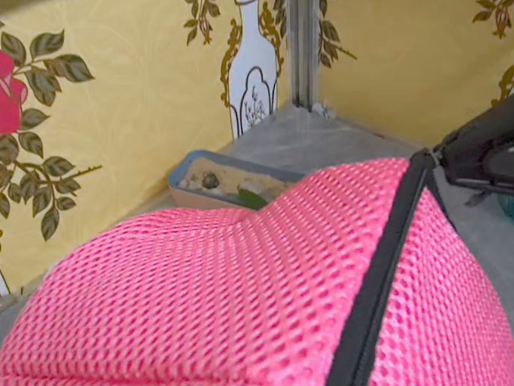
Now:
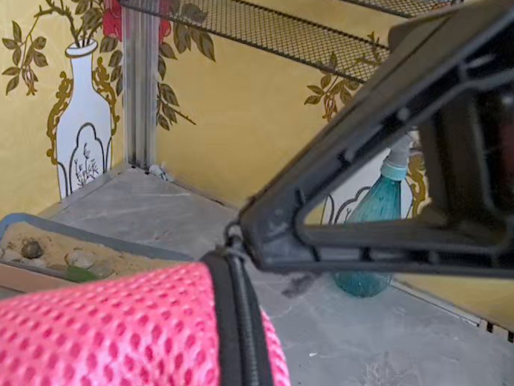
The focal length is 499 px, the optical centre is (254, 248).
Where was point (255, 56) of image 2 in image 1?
out of view
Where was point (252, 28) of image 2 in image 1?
out of view
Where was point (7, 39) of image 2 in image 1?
out of view
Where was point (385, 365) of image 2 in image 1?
out of view
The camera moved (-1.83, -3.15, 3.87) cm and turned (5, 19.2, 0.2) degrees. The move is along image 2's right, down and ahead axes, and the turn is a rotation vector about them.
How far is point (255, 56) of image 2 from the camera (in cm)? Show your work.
Same point in image 1: out of view, so can't triangulate
Depth ≈ 76.0 cm
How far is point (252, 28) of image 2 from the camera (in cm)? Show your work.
Same point in image 1: out of view, so can't triangulate
Depth ≈ 71.6 cm
